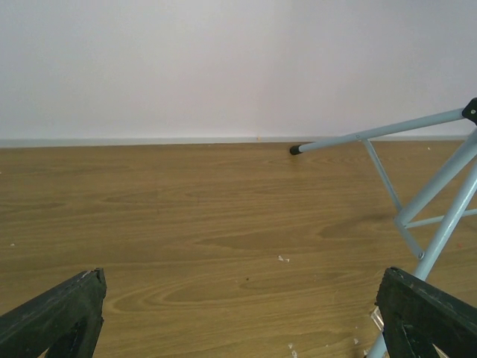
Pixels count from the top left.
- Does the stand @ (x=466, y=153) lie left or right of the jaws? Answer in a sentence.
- The stand @ (x=466, y=153) is positioned to the gripper's right.
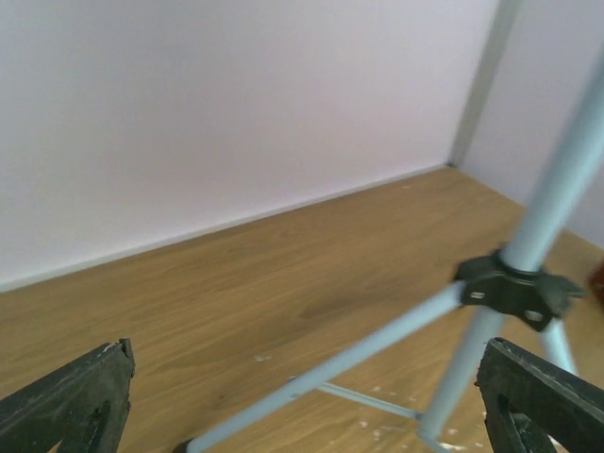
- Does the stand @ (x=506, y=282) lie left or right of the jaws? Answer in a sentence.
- The stand @ (x=506, y=282) is positioned to the gripper's right.
